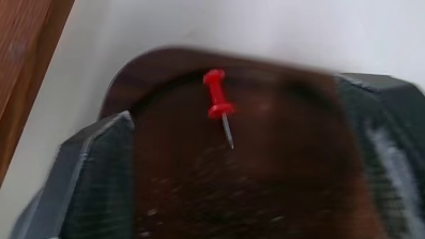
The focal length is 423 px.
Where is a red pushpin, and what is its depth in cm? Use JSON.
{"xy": [217, 101], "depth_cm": 13.7}
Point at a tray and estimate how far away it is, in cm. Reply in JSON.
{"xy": [236, 201], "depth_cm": 12.4}
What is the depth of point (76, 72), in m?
0.144
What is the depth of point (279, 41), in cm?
15.7
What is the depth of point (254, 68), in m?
0.145
